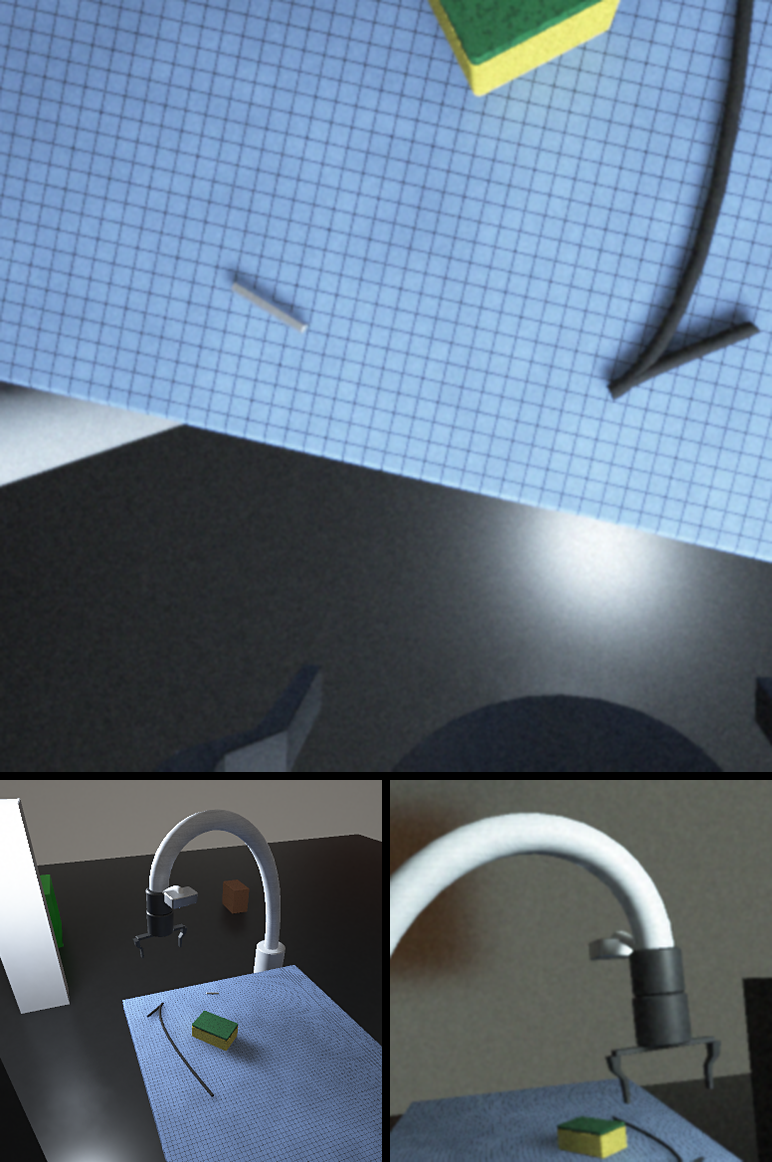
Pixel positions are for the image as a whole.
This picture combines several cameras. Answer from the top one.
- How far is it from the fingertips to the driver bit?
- approximately 176 millimeters
